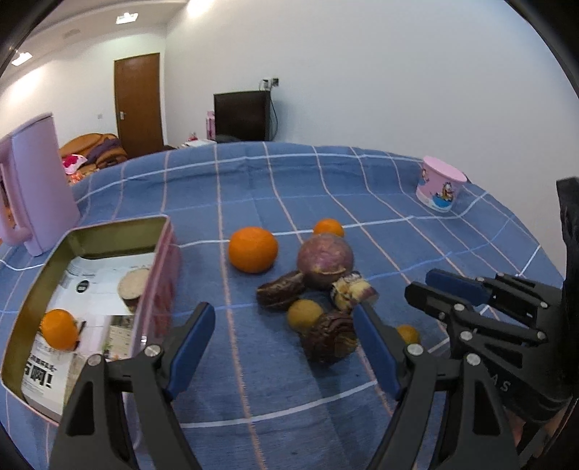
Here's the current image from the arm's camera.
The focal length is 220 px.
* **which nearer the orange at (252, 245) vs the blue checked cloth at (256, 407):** the blue checked cloth
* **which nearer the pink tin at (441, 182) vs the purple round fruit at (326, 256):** the purple round fruit
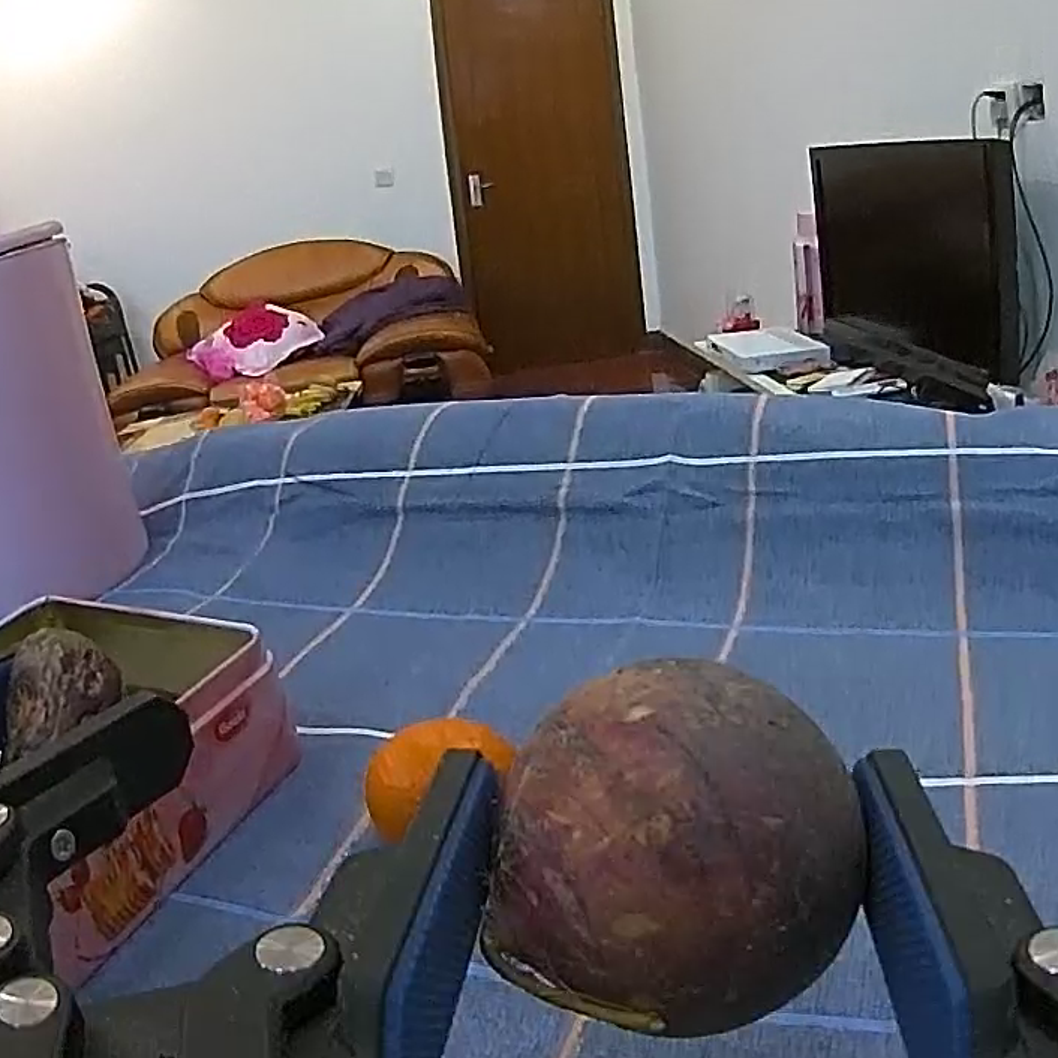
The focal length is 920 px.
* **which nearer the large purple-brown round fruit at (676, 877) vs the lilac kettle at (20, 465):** the large purple-brown round fruit
